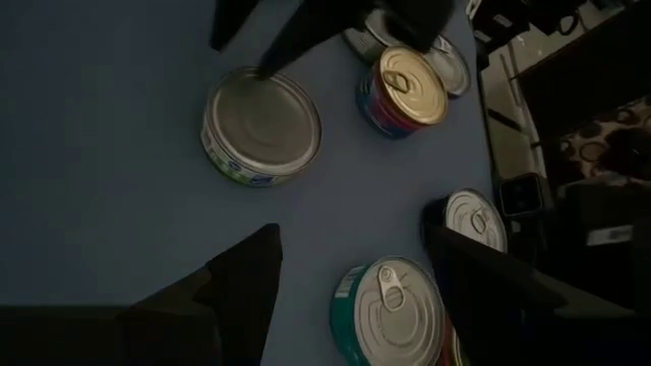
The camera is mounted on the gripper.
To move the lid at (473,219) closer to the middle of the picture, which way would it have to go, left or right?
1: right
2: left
2

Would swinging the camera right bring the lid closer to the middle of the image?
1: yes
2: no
1

